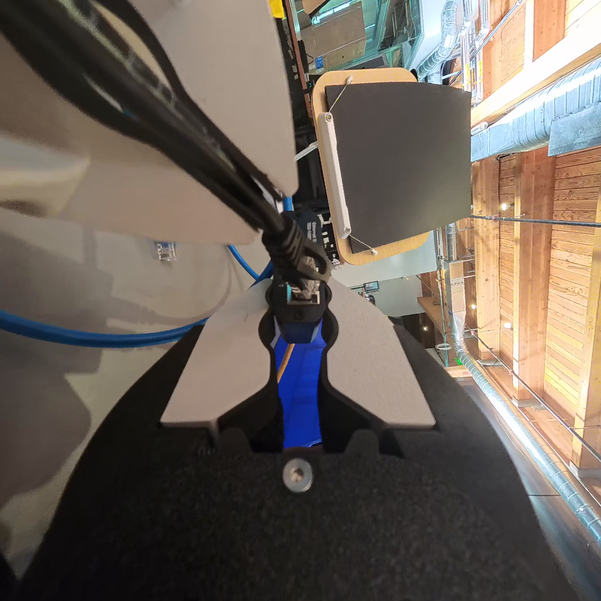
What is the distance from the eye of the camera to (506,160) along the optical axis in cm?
415.0

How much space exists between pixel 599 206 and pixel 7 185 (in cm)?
378.9

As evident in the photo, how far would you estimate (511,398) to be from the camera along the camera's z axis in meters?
4.536

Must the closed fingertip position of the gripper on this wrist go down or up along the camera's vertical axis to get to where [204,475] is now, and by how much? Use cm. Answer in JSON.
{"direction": "down", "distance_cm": 4.4}

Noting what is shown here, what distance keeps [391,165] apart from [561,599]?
57.7cm

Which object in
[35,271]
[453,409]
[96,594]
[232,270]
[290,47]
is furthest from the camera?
[290,47]

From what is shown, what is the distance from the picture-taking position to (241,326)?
0.093 m

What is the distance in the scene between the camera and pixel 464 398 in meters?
0.068

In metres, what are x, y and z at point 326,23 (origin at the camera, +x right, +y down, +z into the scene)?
(0.448, -4.704, 4.274)

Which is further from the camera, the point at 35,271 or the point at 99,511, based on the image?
the point at 35,271

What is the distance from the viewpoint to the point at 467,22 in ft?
11.429

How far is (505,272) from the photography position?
471.0cm

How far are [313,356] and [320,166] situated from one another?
169.8cm

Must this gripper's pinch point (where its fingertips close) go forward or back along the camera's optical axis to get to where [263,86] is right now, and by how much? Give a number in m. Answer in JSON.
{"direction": "back", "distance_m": 0.102}

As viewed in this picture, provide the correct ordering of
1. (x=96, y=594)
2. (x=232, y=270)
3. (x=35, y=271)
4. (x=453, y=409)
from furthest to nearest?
(x=232, y=270) → (x=35, y=271) → (x=453, y=409) → (x=96, y=594)

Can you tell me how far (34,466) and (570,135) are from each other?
318.4 cm

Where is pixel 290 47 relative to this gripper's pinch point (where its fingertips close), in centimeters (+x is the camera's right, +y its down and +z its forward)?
(-7.8, -195.2, 181.4)

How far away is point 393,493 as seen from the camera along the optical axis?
47mm

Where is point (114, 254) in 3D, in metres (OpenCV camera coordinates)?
(-0.110, -0.027, 0.149)

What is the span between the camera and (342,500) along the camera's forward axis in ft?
0.151

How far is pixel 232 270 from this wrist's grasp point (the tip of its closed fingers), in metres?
0.164

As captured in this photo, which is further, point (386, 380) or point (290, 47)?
point (290, 47)

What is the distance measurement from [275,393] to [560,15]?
503.0 cm

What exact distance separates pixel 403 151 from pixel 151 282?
542mm

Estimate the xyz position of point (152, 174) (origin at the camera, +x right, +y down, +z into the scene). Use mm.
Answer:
(-25, -21, 42)

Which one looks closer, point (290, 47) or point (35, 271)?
point (35, 271)

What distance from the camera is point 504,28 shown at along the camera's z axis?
363.1cm
